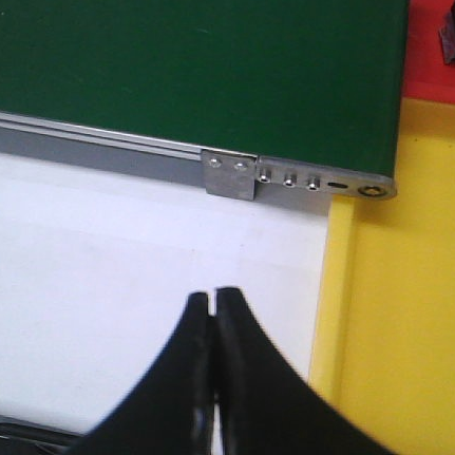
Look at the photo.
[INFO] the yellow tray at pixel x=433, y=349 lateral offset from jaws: Right: 13.1 cm
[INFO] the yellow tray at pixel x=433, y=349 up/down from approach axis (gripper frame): Down: 12.9 cm
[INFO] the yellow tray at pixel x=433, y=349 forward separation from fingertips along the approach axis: 16.0 cm
